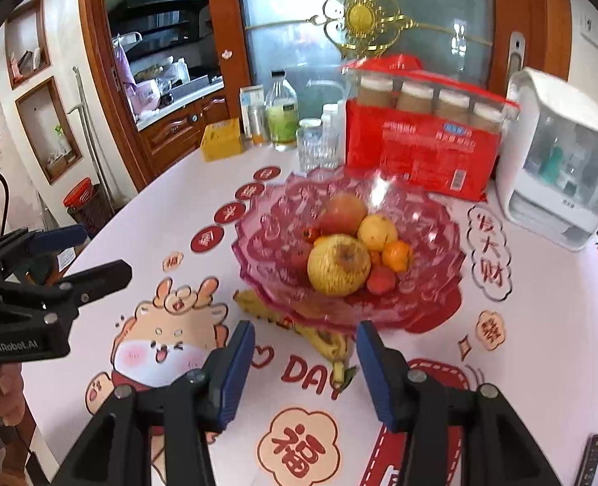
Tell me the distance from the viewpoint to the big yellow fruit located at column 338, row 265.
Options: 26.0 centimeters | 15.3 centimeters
26.0 centimeters
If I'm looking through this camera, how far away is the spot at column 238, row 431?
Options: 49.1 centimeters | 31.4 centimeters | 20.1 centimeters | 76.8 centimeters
20.1 centimeters
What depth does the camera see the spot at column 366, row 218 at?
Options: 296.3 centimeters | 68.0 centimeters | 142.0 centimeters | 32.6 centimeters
32.6 centimeters
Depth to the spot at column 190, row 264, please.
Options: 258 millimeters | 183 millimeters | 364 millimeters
364 millimeters
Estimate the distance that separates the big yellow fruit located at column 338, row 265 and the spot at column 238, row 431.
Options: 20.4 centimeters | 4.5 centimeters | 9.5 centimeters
20.4 centimeters
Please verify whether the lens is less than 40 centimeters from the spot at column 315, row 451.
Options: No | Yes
Yes
